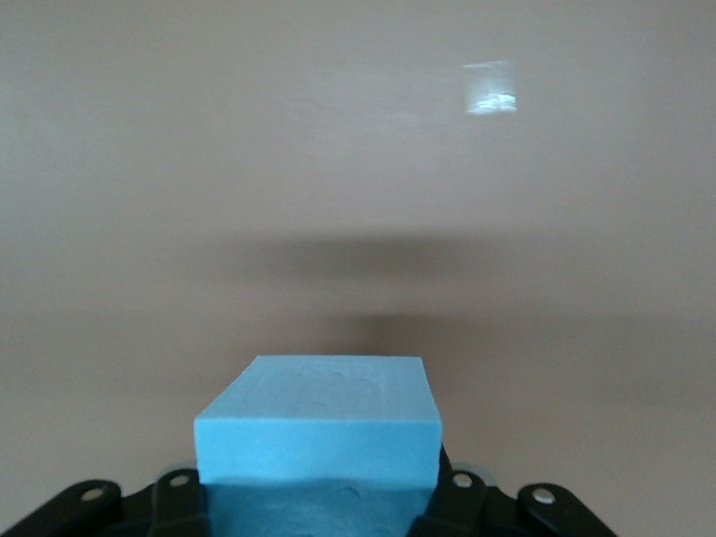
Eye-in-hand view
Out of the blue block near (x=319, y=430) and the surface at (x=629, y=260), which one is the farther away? surface at (x=629, y=260)
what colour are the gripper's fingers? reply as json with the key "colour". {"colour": "black"}
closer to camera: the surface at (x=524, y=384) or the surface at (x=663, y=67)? surface at (x=663, y=67)
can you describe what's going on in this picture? a blue block sits between the black fingers of a gripper at the bottom of the view. behind it is a plain greyish-beige surface with some soft, dark shadows. a small, shiny, clear piece of something is on the surface toward the upper right.
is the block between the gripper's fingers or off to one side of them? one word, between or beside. between
